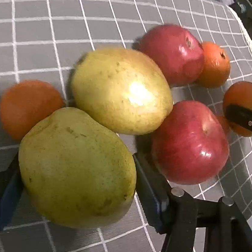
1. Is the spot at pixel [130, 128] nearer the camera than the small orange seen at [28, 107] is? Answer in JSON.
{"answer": false}
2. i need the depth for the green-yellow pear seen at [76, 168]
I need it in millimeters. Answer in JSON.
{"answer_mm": 78}
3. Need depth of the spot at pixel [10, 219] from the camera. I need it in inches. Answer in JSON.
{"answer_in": 2.5}
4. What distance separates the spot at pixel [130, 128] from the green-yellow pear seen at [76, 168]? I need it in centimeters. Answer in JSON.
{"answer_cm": 6.0}
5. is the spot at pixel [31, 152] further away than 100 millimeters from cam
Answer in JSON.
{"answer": false}
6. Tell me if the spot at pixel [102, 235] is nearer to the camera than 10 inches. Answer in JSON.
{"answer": true}
